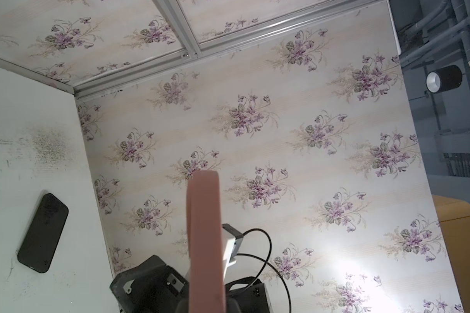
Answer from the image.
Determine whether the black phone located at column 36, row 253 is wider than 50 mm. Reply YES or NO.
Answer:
YES
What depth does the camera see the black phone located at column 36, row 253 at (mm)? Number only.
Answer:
528
